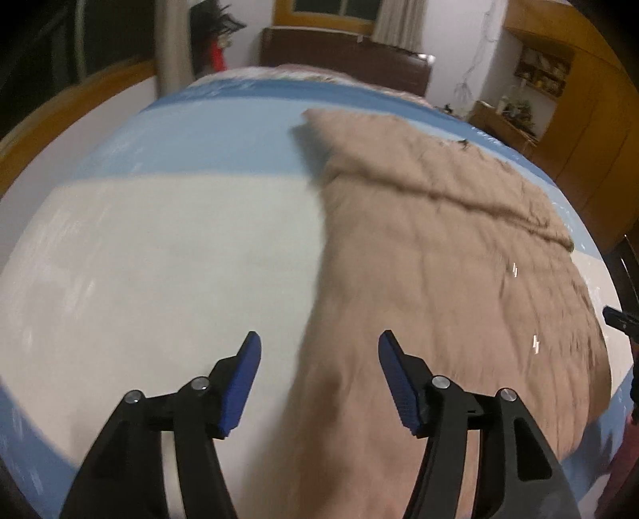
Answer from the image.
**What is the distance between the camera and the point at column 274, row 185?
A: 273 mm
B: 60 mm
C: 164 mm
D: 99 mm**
A

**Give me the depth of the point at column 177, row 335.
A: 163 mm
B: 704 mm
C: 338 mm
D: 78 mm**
A

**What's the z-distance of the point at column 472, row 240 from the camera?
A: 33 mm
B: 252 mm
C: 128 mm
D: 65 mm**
B

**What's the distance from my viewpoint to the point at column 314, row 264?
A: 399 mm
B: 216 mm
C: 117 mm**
B

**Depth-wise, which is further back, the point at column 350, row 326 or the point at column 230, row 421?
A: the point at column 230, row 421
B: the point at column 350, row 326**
B

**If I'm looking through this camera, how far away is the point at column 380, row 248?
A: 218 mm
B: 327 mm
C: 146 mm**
A

